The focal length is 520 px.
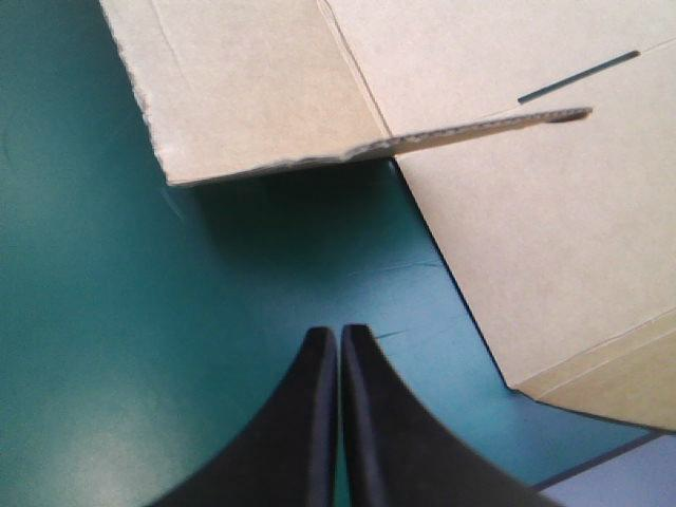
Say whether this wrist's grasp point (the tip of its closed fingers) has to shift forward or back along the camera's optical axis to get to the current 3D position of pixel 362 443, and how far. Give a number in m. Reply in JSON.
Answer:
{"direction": "back", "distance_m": 0.047}

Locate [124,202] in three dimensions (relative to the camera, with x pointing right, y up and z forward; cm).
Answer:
(-8.7, 1.1, 21.9)

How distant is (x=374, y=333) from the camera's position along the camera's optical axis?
0.203m

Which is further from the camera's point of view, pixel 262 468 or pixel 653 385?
pixel 653 385

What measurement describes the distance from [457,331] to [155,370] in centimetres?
11.7

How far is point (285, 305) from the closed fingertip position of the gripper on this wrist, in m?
0.089

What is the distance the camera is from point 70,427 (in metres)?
0.196

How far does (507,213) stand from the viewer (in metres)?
0.213

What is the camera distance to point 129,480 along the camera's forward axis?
191mm

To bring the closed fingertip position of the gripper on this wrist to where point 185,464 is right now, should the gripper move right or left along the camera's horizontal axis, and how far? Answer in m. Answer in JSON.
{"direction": "left", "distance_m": 0.056}

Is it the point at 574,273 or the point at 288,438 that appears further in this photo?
the point at 574,273

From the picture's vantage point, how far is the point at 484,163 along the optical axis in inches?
8.61

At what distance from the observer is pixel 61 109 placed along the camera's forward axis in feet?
0.757

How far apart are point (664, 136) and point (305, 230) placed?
15.4 centimetres

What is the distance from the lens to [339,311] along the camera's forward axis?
0.206 metres

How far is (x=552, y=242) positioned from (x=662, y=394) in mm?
67

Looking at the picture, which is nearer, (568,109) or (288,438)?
(288,438)

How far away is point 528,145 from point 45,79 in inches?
8.36

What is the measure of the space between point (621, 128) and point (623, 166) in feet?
0.056

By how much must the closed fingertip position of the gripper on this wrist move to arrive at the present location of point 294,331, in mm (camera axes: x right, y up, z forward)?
(-17, -9, 84)

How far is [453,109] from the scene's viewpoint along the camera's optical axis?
0.226 meters

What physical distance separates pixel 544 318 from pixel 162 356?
0.485ft

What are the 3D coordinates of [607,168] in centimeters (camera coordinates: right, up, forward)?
(11.3, 2.4, 21.7)

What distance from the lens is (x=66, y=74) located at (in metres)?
0.235

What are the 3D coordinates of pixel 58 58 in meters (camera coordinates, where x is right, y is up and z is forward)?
(-0.124, 0.076, 0.237)
